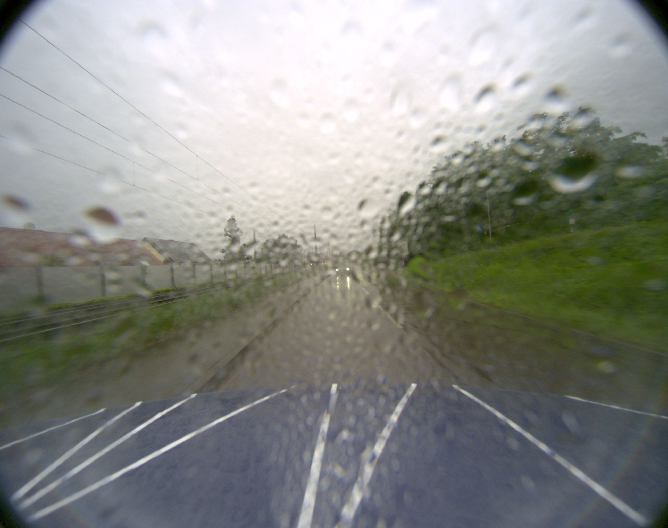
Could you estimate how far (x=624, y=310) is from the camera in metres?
4.61

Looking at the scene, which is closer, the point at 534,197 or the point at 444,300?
the point at 444,300

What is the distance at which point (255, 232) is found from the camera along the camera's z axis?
35807 mm

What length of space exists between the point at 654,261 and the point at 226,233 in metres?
51.6

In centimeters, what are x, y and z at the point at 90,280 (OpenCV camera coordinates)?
(-1220, 70, 1167)

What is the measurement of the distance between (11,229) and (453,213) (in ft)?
149

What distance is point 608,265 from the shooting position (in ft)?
22.3

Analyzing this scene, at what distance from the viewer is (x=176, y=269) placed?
17.7m

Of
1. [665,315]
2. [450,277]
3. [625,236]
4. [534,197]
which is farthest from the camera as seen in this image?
[534,197]

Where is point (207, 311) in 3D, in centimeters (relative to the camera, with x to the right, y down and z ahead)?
(-348, 123, 637)

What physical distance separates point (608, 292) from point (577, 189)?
1471 centimetres

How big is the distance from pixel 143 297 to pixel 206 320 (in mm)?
11339

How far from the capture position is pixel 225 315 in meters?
7.03

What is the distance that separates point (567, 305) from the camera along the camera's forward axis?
18.1 ft

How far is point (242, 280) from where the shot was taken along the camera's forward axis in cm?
2747

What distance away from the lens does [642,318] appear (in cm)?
447

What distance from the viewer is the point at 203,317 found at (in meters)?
6.32

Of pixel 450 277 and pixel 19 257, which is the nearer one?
pixel 450 277

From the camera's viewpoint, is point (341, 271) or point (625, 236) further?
point (341, 271)

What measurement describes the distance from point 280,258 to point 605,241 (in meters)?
45.3

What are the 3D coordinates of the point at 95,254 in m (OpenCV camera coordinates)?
(-26.76, -1.33, 26.24)

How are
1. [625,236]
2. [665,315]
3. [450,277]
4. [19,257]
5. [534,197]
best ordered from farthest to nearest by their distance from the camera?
1. [19,257]
2. [534,197]
3. [450,277]
4. [625,236]
5. [665,315]

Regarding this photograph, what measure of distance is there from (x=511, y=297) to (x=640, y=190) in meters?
10.8
